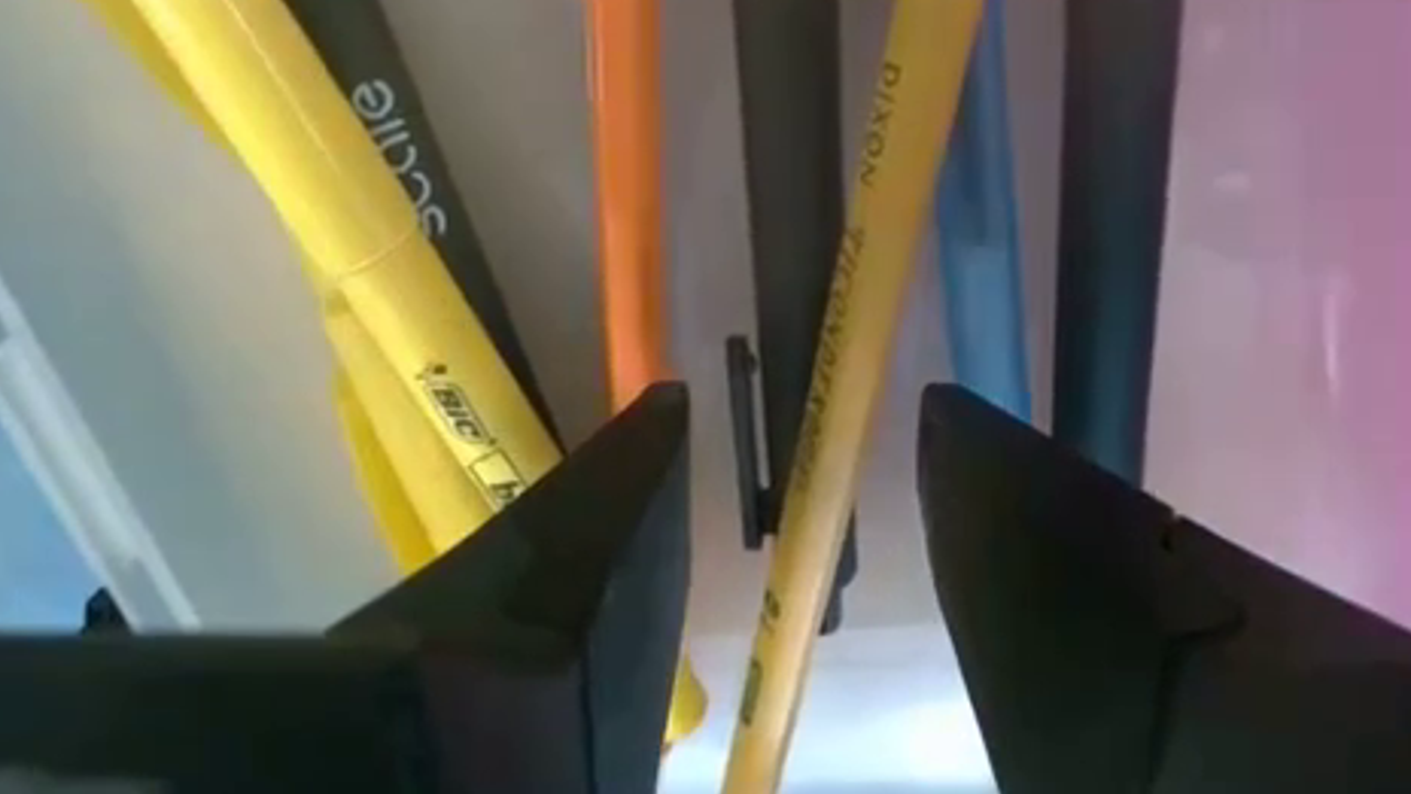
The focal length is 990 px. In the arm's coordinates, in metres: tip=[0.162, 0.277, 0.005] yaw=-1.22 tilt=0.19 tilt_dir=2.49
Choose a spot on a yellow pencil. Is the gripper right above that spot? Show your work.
Yellow pencil: pixel (883, 229)
Where the gripper would land: (806, 427)
Gap right in the image ≈ 0.006 m
Gap up in the image ≈ 0.029 m
Image right, in the arm's axes = (cos(yaw), sin(yaw)) = (cos(-1.22), sin(-1.22)) = (0.344, -0.939)
Image up, in the arm's axes = (-sin(yaw), cos(yaw)) = (0.939, 0.344)
Move = gap right * image right + gap up * image up = 0.006 * (0.344, -0.939) + 0.029 * (0.939, 0.344) = (0.029, 0.004) m
Target = tip + move = (0.162, 0.277) + (0.029, 0.004) = (0.191, 0.281) m
Distance to move = sqrt(0.029^2 + 0.004^2) = 0.029 m
Lined up (within 0.02 m)? 0.029 >= 0.02, so no
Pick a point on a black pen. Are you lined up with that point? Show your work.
Black pen: pixel (773, 77)
Where the gripper would land: (806, 427)
Gap right in the image ≈ -0.005 m
Gap up in the image ≈ 0.040 m
Image right, in the arm's axes = (cos(yaw), sin(yaw)) = (cos(-1.22), sin(-1.22)) = (0.344, -0.939)
Image up, in the arm's axes = (-sin(yaw), cos(yaw)) = (0.939, 0.344)
Move = gap right * image right + gap up * image up = -0.005 * (0.344, -0.939) + 0.040 * (0.939, 0.344) = (0.036, 0.018) m
Target = tip + move = (0.162, 0.277) + (0.036, 0.018) = (0.198, 0.295) m
Distance to move = sqrt(0.036^2 + 0.018^2) = 0.040 m
Lined up (within 0.02 m)? 0.040 >= 0.02, so no
